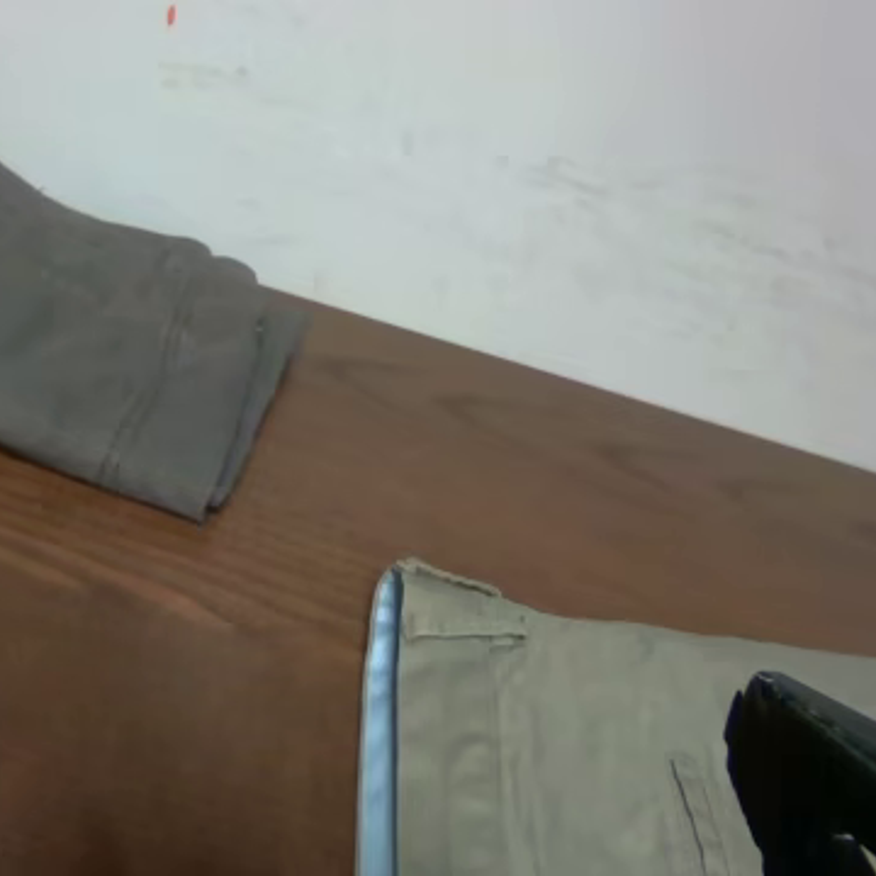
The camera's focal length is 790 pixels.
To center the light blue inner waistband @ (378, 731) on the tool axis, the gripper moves 0.7 cm to the right and 15.1 cm down.
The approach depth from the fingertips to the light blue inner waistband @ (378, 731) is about 14.2 cm.
